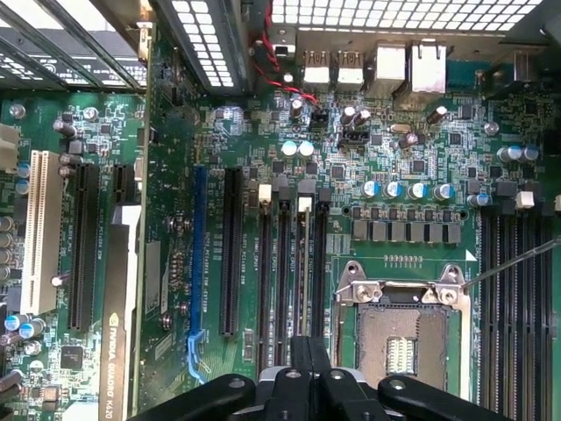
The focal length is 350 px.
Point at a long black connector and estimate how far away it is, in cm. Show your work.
Position in the image: (232, 219)
Edge pixels: (228, 336), (234, 169)
Size in the image = sqrt((234 - 228)**2 + (336 - 169)**2) = 167 px
Physical size ~ 9.1 cm
Distance from the camera = focal length * physical size / size in the image = 350 * 9.1 / 167 = 19.1 cm
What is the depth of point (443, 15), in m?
0.148
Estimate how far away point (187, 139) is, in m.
0.166
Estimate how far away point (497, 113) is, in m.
0.196
